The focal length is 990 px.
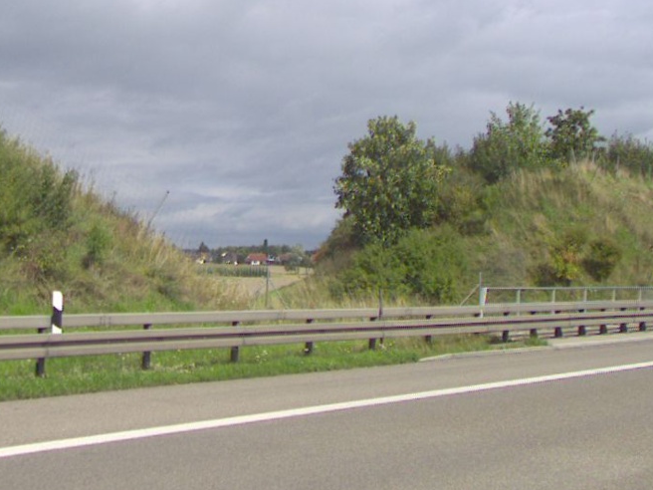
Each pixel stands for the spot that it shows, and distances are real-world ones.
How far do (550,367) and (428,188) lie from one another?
37.6 m

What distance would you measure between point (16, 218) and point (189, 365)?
5.42 m

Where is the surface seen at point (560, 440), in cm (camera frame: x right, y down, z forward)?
(210, 176, 985)

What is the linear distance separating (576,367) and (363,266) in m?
34.5

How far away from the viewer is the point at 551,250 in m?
53.6

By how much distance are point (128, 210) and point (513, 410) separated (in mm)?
14561

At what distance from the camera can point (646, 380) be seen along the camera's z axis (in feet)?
52.8

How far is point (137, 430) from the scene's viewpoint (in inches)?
383

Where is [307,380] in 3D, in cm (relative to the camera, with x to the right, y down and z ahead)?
(-31, 190, 1464)

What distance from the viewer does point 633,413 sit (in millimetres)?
12029

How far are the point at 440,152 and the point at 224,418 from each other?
2062 inches

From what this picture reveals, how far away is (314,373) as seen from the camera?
51.9 feet

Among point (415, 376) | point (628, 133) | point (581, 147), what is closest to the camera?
point (415, 376)

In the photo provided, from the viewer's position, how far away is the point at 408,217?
181 ft

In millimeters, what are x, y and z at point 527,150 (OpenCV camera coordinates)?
(12876, -5991, 70811)

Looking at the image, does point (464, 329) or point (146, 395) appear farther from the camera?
point (464, 329)

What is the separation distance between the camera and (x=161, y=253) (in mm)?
22457

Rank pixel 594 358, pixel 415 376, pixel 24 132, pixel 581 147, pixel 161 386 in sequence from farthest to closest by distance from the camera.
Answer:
pixel 581 147 → pixel 24 132 → pixel 594 358 → pixel 415 376 → pixel 161 386

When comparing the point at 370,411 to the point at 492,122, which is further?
the point at 492,122

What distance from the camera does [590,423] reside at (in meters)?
11.1

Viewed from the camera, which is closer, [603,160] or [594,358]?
[594,358]

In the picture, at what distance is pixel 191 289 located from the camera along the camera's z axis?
863 inches

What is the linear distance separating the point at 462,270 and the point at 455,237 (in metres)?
2.54
